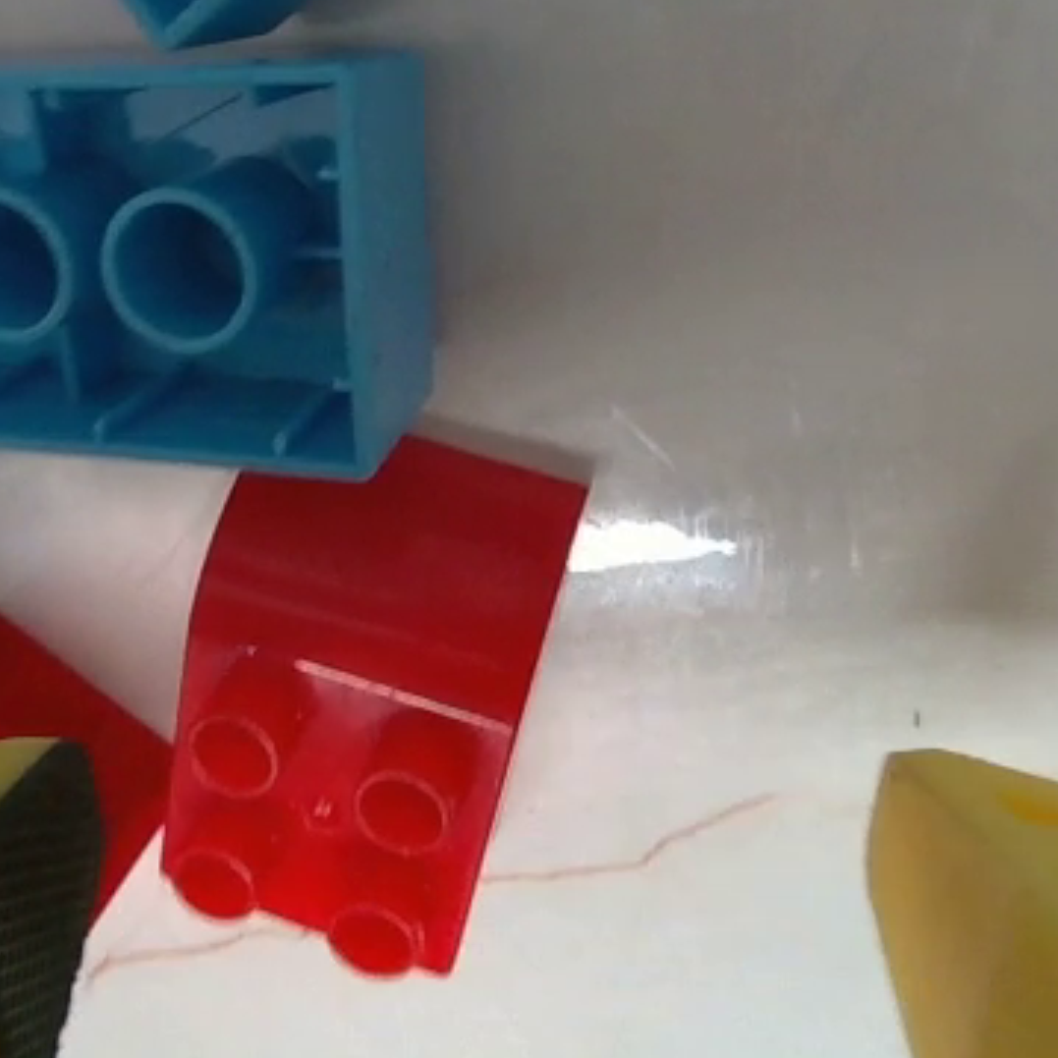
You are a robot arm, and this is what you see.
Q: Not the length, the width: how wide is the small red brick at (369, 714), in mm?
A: Around 31mm, I'd say.
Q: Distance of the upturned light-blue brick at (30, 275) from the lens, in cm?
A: Looks like 9.9cm.
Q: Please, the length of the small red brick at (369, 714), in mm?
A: Roughly 49mm.
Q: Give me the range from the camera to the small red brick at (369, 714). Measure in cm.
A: I'd estimate 10.3cm.
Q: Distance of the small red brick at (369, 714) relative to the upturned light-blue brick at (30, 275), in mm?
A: 48mm
